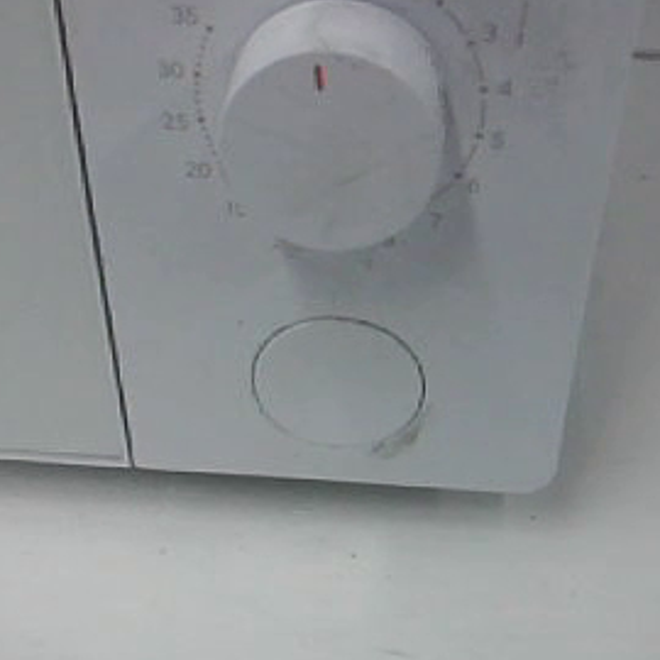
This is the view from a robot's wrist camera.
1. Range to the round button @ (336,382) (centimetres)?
24.9cm.
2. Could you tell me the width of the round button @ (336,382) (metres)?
0.036m.
